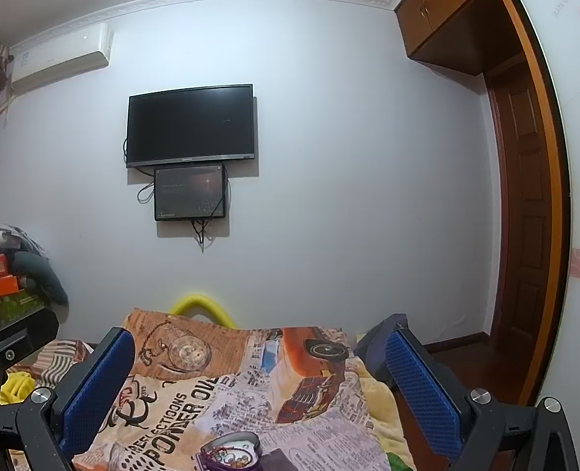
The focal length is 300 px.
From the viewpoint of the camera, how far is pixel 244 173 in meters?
1.611

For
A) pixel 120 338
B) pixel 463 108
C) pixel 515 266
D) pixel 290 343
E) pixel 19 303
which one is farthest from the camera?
pixel 463 108

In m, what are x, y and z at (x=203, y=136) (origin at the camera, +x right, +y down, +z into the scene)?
(-0.452, -0.538, 1.499)

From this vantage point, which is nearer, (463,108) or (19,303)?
(19,303)

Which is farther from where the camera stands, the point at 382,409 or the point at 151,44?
the point at 151,44

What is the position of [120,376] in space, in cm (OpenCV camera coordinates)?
(-6.8, 5.7, 9.8)

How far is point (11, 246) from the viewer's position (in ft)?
3.908

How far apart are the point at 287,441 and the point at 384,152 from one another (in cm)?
163.5

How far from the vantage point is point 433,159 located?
5.752 ft

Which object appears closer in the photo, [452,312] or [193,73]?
[193,73]

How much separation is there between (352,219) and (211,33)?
1.449 meters

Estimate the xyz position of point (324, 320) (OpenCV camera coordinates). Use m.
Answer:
(0.209, 0.498, 1.719)

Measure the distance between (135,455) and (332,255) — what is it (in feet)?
4.822

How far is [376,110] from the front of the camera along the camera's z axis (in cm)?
168.5

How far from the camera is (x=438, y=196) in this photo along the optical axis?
177.2 centimetres

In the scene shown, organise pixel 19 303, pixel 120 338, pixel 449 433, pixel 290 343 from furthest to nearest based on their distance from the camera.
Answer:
pixel 19 303 > pixel 290 343 > pixel 120 338 > pixel 449 433

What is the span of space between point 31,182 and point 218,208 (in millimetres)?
1355

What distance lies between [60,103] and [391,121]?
2.165 m

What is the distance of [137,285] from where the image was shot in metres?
1.569

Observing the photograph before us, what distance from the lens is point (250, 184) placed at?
5.311 ft

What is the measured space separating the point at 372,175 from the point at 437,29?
3.330 feet

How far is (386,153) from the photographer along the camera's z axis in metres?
1.708

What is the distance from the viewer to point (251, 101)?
152.2 centimetres
